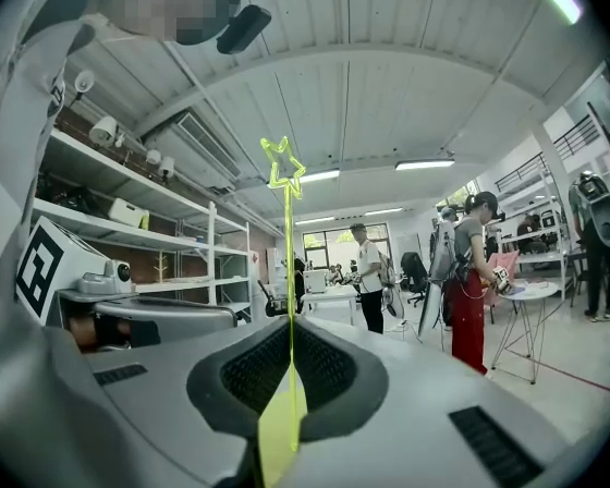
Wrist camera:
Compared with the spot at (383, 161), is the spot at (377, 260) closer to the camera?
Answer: Yes
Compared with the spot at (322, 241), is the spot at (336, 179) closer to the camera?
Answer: Yes
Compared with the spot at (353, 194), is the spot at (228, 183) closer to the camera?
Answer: Yes
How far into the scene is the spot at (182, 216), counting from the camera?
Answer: 1.86 meters
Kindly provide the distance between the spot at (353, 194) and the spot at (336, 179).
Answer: 0.98 meters
